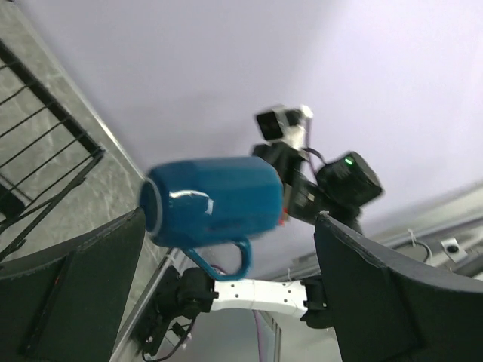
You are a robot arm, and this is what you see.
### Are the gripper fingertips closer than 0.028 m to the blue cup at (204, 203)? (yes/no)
No.

